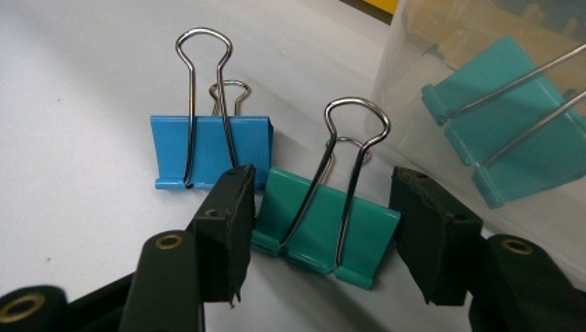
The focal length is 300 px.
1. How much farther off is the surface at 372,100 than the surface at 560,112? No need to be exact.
6 centimeters
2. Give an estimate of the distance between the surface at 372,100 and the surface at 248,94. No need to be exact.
6 centimeters
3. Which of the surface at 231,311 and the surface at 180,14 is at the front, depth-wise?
the surface at 231,311
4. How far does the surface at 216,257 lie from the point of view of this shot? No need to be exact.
7 centimeters
